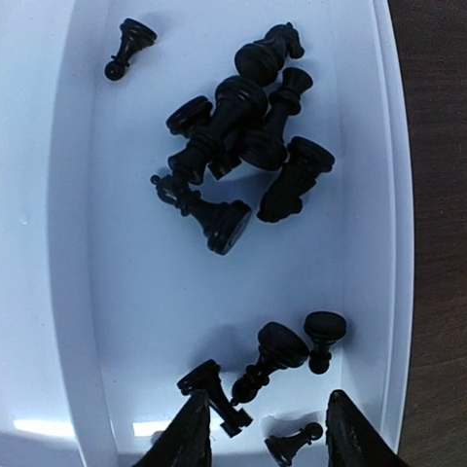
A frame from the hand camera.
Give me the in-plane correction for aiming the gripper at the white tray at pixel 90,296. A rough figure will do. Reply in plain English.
7 centimeters left and 2 centimeters up in the gripper's frame.
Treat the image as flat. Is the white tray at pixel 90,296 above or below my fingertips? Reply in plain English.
The white tray at pixel 90,296 appears above the fingertips in the image.
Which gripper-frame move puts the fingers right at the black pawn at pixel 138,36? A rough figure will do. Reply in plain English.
5 centimeters left, 11 centimeters up and 6 centimeters forward.
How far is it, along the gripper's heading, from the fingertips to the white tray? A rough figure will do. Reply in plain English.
About 3 centimeters along the axis.
